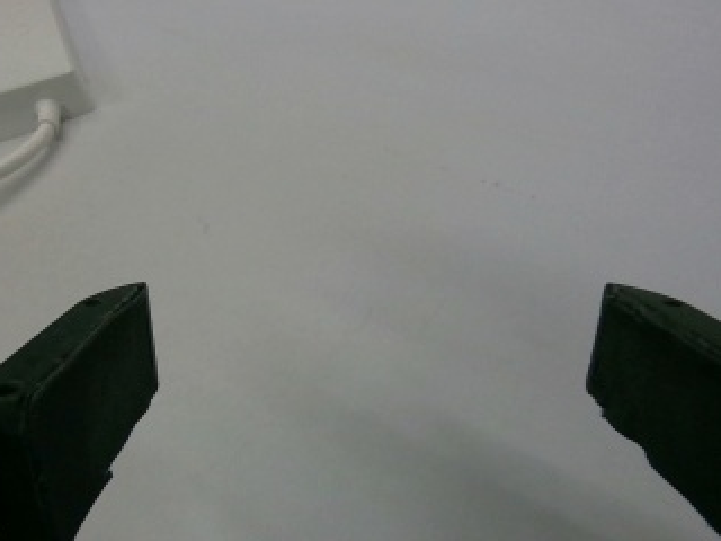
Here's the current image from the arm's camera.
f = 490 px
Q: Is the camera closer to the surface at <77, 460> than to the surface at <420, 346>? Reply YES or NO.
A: YES
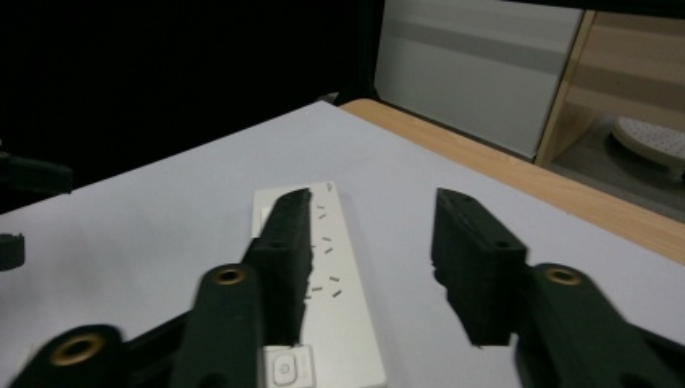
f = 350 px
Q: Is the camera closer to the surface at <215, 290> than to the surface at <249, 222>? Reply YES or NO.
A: YES
